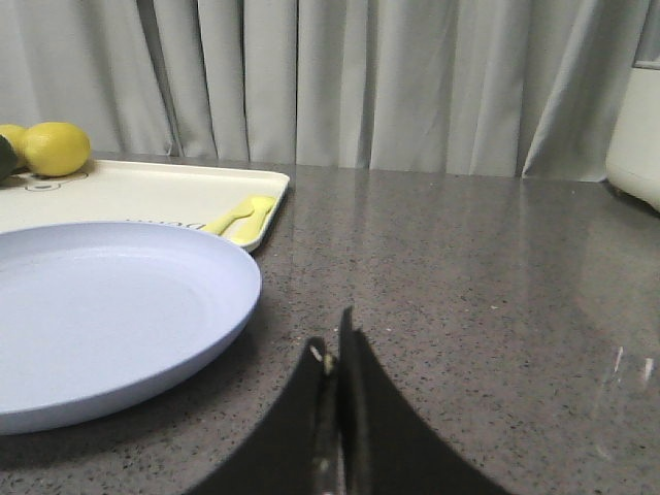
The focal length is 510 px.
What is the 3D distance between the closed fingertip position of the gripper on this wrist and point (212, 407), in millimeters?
159

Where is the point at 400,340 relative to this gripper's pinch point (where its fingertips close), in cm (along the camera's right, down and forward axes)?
(4.3, 3.4, 20.2)

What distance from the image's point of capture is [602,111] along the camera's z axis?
708 mm

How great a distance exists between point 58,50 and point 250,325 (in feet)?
2.002

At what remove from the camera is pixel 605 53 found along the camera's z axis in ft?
2.219

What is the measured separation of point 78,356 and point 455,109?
59.8cm

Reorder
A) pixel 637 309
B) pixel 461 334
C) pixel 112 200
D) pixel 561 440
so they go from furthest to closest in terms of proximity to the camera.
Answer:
pixel 112 200 > pixel 637 309 > pixel 461 334 > pixel 561 440

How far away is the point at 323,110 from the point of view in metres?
0.733

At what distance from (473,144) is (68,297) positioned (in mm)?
575

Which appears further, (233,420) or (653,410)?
(653,410)

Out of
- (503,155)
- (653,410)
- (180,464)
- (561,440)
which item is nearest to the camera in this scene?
(180,464)

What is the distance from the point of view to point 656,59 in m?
0.654

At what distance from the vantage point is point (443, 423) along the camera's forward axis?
9.89 inches

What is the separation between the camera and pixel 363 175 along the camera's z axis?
2.348ft

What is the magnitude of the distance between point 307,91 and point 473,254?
375 millimetres

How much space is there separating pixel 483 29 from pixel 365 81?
0.166 m

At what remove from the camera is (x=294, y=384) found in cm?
9.0

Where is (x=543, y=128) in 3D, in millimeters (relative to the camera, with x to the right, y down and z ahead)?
(300, -148, 706)

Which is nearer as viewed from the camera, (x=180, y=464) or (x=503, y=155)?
(x=180, y=464)

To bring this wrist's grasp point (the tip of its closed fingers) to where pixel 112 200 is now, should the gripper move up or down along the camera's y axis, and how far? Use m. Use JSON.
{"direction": "up", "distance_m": 0.069}

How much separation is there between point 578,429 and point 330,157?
1.870 ft

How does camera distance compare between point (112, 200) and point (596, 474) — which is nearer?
point (596, 474)

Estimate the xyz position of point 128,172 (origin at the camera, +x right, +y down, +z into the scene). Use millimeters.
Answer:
(-252, -80, 648)

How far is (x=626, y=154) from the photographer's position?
24.35 inches

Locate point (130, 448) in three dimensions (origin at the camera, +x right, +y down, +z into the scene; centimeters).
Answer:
(-8.7, 9.4, 22.7)

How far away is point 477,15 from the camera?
673 mm

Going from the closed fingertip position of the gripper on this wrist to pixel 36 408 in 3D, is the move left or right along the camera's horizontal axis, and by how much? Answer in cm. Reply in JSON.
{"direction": "left", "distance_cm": 11.7}
